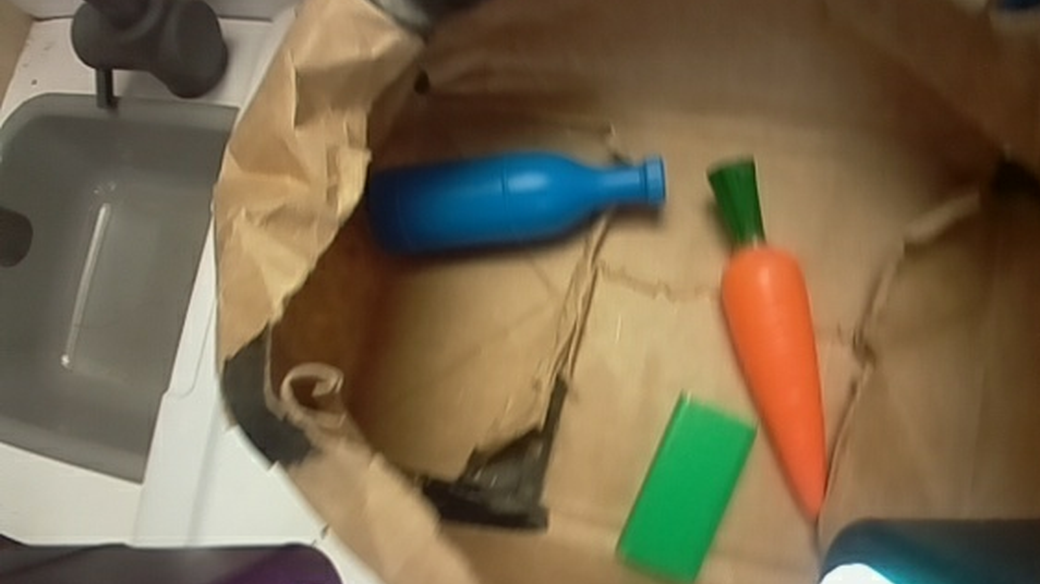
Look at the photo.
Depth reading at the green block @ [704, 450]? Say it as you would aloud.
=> Twenty-one centimetres
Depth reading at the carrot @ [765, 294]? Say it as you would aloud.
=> Twenty-one centimetres
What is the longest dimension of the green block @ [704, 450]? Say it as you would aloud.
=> Six centimetres
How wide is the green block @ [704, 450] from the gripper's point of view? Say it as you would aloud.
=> Three centimetres
